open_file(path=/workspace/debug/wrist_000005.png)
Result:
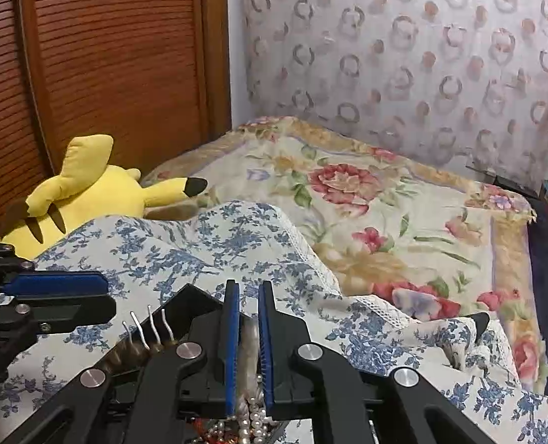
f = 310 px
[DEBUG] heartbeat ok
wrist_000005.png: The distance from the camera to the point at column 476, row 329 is 49.3 centimeters.
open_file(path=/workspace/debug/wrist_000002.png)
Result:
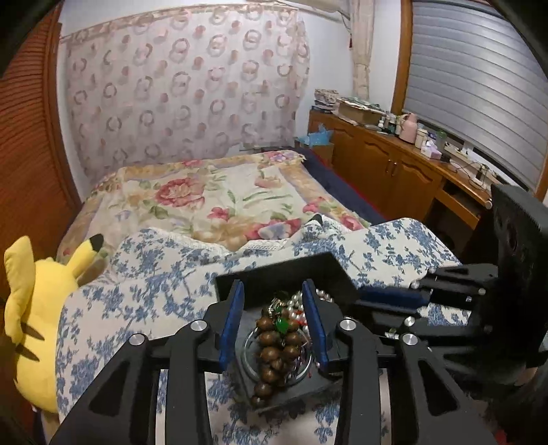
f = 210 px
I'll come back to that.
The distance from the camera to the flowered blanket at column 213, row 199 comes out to 91.2 centimeters.
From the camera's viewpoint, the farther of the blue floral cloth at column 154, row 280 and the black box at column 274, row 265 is the blue floral cloth.
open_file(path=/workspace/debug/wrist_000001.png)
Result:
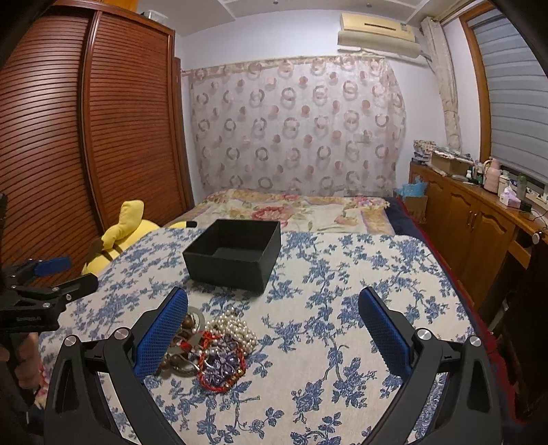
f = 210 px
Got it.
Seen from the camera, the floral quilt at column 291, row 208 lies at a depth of 136.5 centimeters.
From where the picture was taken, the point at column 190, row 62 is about 176.8 centimeters away.
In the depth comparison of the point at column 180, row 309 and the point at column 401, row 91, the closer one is the point at column 180, row 309.
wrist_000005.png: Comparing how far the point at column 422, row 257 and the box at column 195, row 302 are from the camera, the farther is the point at column 422, row 257.
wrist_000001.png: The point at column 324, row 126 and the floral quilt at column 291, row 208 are 113.1 centimeters apart.
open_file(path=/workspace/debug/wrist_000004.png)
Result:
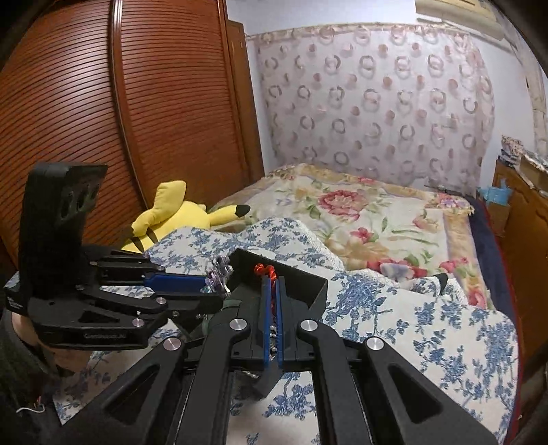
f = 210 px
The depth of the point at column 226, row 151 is 119.3 centimeters.
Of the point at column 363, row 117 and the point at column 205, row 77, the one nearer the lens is the point at column 205, row 77.
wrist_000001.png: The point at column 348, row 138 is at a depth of 190.4 centimeters.
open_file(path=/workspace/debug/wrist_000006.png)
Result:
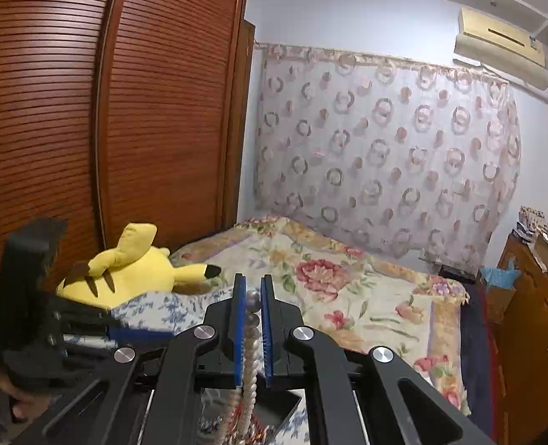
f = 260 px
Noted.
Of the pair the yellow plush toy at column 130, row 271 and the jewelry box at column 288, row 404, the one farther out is the yellow plush toy.
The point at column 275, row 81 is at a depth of 203.8 centimeters.
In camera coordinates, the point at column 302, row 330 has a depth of 8.1 centimeters.
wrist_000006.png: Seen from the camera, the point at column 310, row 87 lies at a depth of 192.4 centimeters.
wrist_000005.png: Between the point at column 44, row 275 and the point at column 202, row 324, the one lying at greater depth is the point at column 44, row 275.
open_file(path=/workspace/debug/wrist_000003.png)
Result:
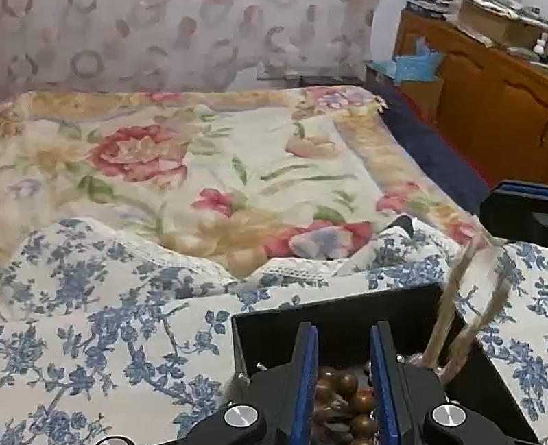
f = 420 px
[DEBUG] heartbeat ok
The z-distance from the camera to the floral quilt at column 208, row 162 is 100.1 centimeters.
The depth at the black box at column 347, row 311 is 23.5 centimeters.
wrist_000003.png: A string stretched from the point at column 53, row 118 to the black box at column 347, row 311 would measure 115.2 centimeters.
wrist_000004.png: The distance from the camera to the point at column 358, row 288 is 25.6 centimeters.
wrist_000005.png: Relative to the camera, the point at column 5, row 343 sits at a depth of 8.0 centimeters.
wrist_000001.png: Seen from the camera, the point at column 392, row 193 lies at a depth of 200.0 centimeters.
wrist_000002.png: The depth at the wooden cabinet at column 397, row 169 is 123.9 centimeters.
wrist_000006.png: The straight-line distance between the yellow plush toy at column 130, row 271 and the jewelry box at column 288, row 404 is 59.6 centimeters.
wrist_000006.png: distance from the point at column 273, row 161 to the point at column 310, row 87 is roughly 75.7 centimeters
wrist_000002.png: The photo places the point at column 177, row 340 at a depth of 6.7 centimeters.
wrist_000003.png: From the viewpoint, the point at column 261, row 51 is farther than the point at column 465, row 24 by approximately 35.0 centimeters.
